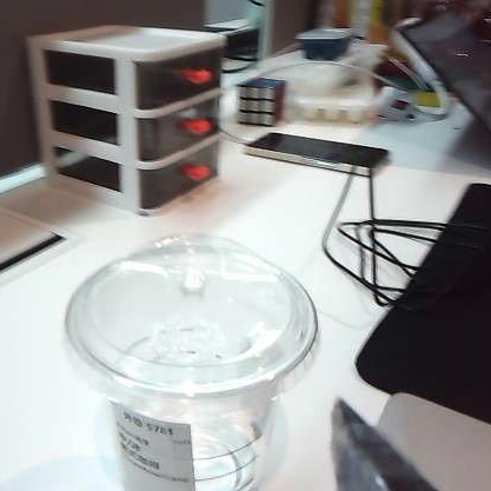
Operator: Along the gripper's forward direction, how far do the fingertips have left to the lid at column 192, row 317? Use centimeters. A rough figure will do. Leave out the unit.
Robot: 9
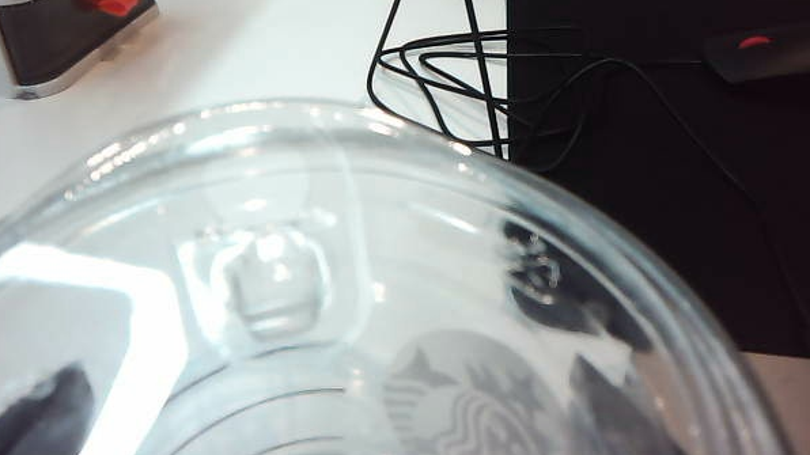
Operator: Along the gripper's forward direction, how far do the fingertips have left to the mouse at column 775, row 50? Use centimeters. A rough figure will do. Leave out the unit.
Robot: 25
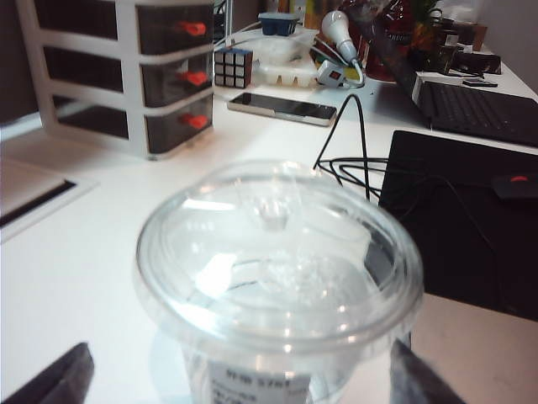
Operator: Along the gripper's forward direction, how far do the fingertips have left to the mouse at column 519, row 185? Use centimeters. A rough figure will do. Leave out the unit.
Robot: 28
